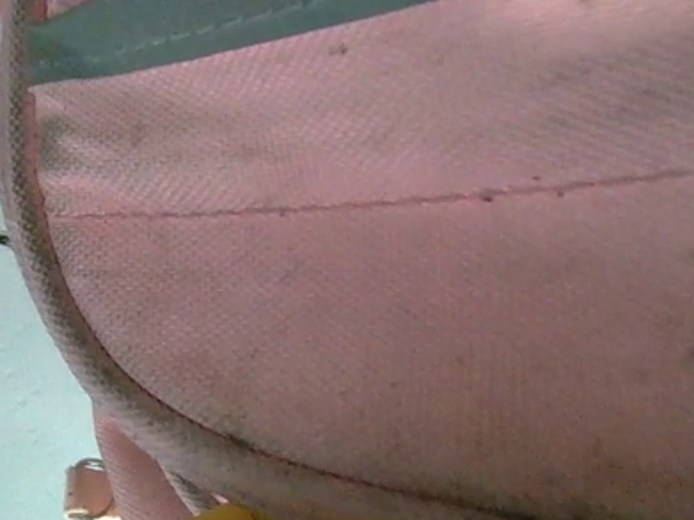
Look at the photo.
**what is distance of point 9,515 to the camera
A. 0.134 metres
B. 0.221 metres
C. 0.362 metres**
B

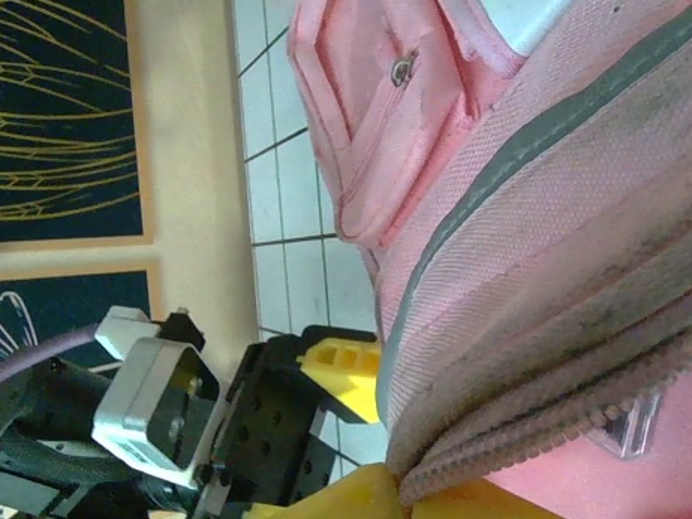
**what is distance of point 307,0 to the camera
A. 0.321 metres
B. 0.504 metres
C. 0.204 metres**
A

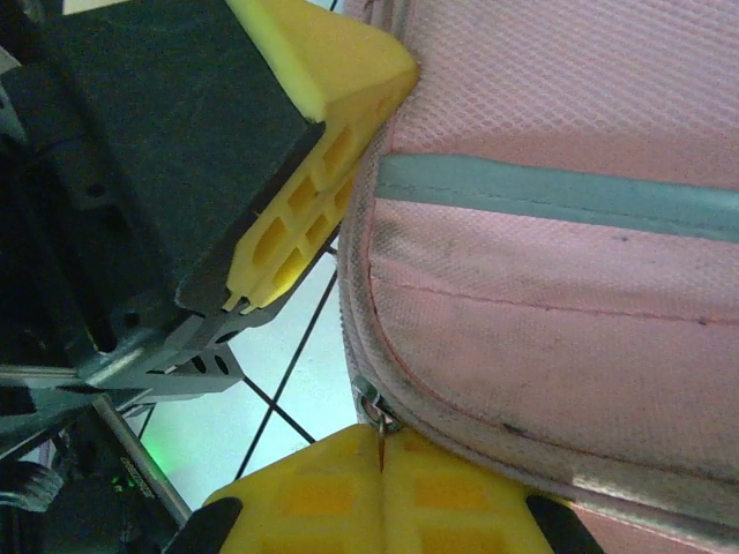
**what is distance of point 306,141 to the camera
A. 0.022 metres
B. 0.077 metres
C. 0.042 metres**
B

